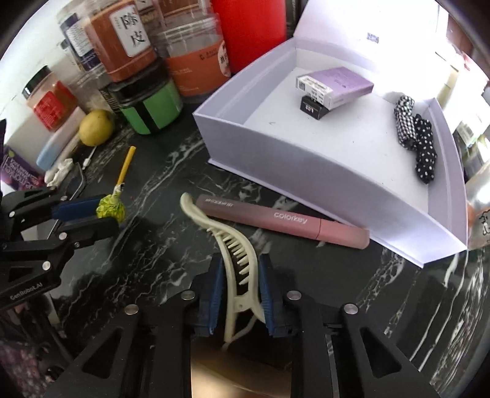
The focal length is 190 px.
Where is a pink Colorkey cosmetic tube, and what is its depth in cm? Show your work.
Pixel: (284, 225)
Edge pixels: (280, 232), (285, 211)
Size in pixels = sqrt((285 - 280)**2 + (232 - 211)**2) = 22 px
Real size ~ 1.5 cm
Distance = focal length * real size / size in pixels = 190 * 1.5 / 22 = 13.0 cm
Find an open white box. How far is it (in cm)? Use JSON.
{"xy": [275, 153], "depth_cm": 10.8}
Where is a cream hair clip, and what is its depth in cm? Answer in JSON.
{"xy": [235, 254], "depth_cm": 12.1}
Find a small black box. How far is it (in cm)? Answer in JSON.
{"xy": [312, 108], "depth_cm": 16.2}
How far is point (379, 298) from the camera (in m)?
0.10
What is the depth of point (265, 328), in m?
0.11
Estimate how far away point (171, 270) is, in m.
0.13
